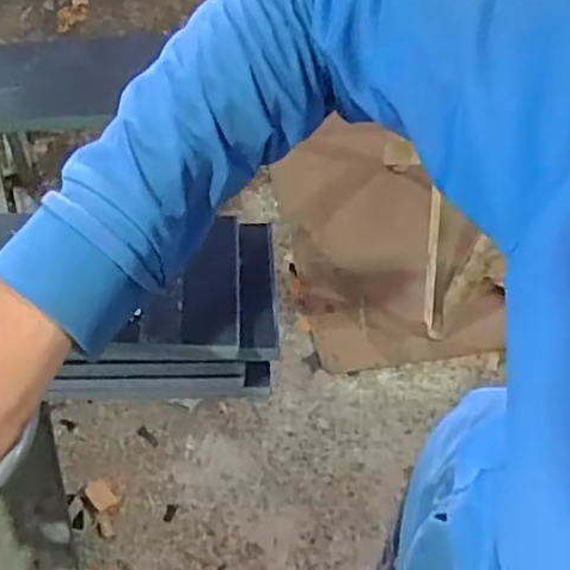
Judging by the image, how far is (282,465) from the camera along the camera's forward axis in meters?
1.366

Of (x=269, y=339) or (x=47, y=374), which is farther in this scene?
(x=269, y=339)

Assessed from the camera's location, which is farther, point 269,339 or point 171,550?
point 171,550

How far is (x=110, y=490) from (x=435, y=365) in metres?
0.662

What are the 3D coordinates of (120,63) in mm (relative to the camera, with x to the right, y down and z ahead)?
(-146, -196, 626)

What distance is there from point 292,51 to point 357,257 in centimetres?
138.7

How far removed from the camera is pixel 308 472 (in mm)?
1368

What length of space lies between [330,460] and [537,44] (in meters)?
1.196

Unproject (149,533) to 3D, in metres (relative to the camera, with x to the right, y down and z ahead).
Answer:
(-0.238, 0.431, 1.281)

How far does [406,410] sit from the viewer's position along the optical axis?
1.453 metres

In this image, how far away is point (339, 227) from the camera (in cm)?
166.4

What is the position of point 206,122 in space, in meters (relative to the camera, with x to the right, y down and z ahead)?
(-0.036, -0.074, 0.327)

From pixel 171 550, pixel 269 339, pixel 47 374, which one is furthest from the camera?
pixel 171 550

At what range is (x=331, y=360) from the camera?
4.816 feet

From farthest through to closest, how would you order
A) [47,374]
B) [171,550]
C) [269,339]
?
[171,550], [269,339], [47,374]

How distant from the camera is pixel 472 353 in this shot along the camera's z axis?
1.506 m

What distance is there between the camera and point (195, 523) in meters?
1.300

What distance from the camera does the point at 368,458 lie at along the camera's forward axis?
54.74 inches

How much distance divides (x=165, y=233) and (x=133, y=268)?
0.073ft

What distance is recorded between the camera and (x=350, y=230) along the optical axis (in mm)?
1681

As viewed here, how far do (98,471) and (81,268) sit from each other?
1.095 metres

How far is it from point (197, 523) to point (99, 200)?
3.581 feet
